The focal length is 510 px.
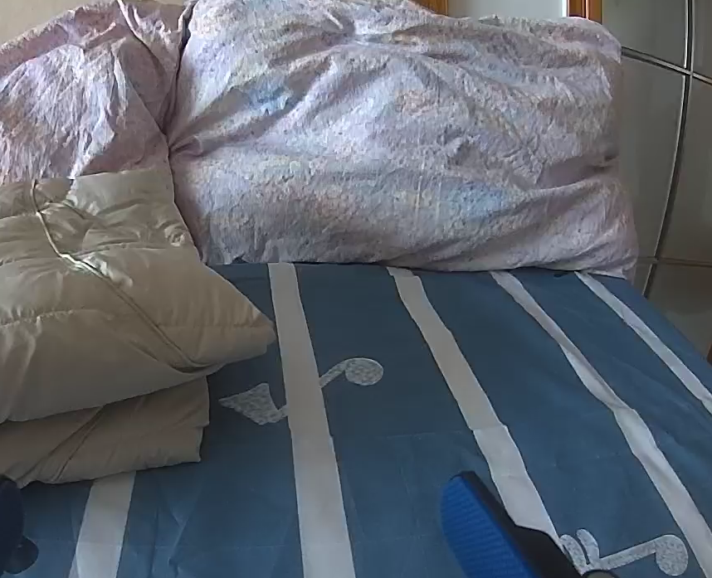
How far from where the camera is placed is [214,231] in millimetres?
549

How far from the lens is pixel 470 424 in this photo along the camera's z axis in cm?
36.3

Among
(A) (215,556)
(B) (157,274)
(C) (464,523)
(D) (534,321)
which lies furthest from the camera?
(D) (534,321)

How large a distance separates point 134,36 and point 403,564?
604mm

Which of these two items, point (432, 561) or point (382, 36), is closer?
point (432, 561)

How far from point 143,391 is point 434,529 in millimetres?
193

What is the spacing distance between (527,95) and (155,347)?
19.63 inches

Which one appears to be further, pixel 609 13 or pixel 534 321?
pixel 609 13

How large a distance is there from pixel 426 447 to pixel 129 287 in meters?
0.225

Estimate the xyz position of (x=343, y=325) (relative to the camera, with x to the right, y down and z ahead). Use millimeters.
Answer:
(-11, 33, 471)

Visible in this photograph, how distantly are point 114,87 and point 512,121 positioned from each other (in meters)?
0.451

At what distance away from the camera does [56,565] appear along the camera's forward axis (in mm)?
217

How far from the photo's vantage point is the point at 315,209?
1.782 feet

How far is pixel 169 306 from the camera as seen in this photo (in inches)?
11.79

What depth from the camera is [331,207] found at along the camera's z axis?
54.4 cm

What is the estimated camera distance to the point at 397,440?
0.343 metres

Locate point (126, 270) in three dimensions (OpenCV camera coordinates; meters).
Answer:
(-0.145, -0.014, 0.302)

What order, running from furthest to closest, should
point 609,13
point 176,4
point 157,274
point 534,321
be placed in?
point 609,13
point 176,4
point 534,321
point 157,274

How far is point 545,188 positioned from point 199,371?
46.2 centimetres

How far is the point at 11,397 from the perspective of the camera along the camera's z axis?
22.0 centimetres

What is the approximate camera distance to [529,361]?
443mm

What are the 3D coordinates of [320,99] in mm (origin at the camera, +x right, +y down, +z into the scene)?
(-31, -210, 540)

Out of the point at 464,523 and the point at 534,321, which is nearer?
the point at 464,523
